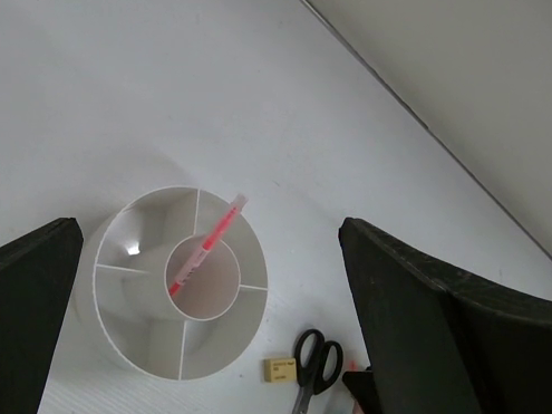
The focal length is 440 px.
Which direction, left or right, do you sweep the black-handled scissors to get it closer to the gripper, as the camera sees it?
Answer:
left
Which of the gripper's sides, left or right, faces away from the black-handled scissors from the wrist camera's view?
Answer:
left
